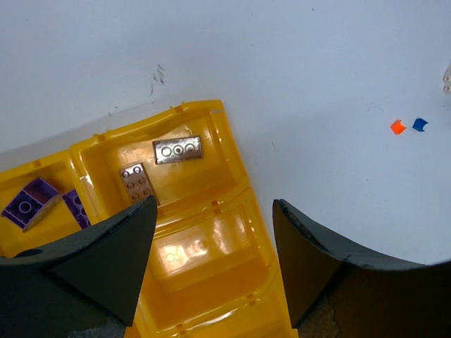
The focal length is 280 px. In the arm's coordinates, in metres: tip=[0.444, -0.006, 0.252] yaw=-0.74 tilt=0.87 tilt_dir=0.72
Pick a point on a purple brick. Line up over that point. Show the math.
Purple brick: pixel (35, 198)
Spot straight below the gripper: (198, 179)
Offset right in the image ≈ -0.191 m
Offset up in the image ≈ -0.022 m
Image right, in the arm's axes = (cos(yaw), sin(yaw)) = (cos(-0.74), sin(-0.74)) = (0.738, -0.674)
Image up, in the arm's axes = (-sin(yaw), cos(yaw)) = (0.674, 0.738)
Move = offset right × image right + offset up × image up = -0.191 × (0.738, -0.674) + (-0.022) × (0.674, 0.738) = (-0.156, 0.112) m
Goal = tip + move = (0.444, -0.006) + (-0.156, 0.112) = (0.288, 0.106) m
Distance to move = √((-0.156)² + 0.112²) = 0.192 m
Lined up before the move (within 0.02 m)? 0.192 ≥ 0.02, so no
